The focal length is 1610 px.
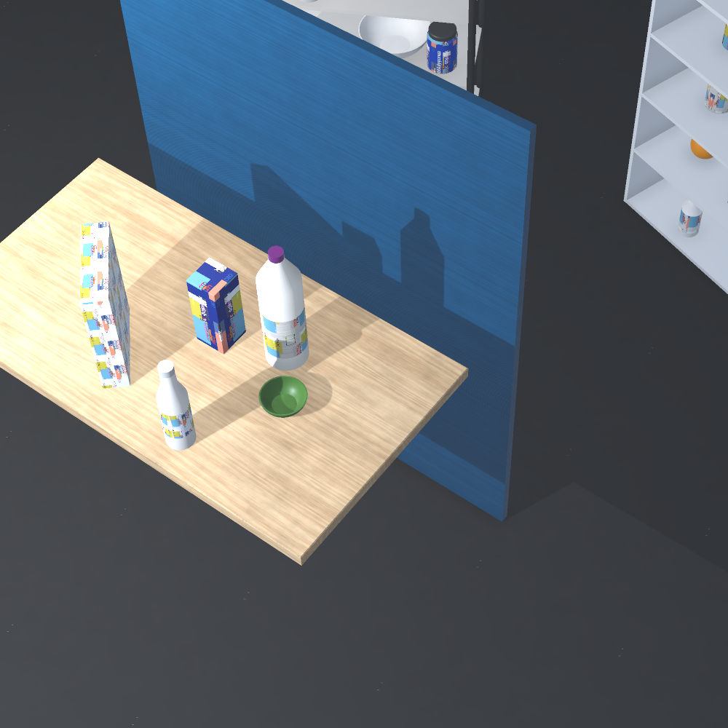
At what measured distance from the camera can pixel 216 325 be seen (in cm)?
317.8

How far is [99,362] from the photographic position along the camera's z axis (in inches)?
123.53

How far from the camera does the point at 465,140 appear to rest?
2987 mm

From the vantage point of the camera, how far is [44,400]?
4.171m

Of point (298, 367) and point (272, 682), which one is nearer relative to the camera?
point (298, 367)

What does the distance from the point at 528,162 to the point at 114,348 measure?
86.8 cm

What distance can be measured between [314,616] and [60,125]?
71.50 inches

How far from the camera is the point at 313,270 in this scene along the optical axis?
3.661 m

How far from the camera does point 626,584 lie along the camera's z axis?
3794mm

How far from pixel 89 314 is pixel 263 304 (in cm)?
32.7

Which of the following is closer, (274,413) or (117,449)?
(274,413)

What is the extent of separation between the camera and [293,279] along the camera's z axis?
9.958ft

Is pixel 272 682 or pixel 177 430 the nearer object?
pixel 177 430

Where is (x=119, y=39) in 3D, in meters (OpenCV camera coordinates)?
(-0.759, -1.004, 4.994)

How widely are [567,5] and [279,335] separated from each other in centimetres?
231.4

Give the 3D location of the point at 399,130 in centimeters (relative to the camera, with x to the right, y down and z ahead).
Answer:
(6.8, -44.8, 309.5)

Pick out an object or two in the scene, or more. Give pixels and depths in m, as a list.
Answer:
- bottle (174, 409): 3.005 m
- box (216, 305): 3.126 m

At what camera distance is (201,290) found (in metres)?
3.116
